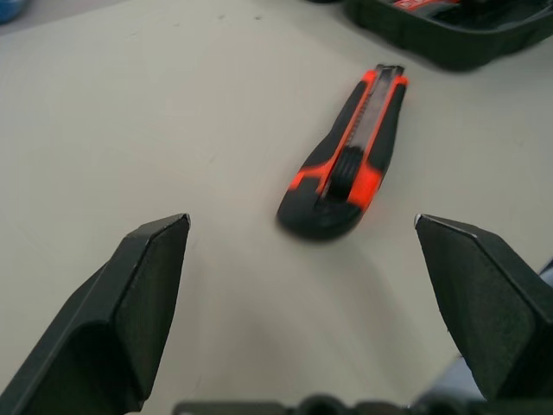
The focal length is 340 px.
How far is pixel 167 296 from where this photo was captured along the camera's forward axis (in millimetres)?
81

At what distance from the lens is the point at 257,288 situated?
133 mm

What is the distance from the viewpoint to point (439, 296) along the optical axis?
0.288 ft

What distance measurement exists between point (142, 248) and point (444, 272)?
0.073 m

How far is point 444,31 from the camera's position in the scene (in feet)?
0.691

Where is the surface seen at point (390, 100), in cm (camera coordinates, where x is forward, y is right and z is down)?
(18.6, 6.4, -6.1)

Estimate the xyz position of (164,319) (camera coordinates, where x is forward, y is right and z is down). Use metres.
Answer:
(0.079, -0.026, 0.025)

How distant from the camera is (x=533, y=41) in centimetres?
23.4

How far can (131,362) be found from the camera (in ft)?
0.206

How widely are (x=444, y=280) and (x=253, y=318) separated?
0.219 ft

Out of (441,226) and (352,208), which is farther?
(352,208)

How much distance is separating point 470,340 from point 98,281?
7.8cm

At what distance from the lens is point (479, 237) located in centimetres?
7.5

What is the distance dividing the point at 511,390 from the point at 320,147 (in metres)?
0.123

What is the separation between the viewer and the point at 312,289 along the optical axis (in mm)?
134

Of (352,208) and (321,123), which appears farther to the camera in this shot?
(321,123)

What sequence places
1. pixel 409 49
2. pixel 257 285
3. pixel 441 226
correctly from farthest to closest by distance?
pixel 409 49, pixel 257 285, pixel 441 226

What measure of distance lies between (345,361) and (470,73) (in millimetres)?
210

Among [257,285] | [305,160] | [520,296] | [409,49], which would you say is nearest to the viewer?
[520,296]

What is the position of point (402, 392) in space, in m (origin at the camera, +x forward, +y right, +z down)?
(0.111, 0.042, 0.060)

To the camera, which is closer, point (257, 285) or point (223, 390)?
point (223, 390)

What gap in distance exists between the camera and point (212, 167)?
0.176 meters

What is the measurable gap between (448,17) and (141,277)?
28.5 centimetres
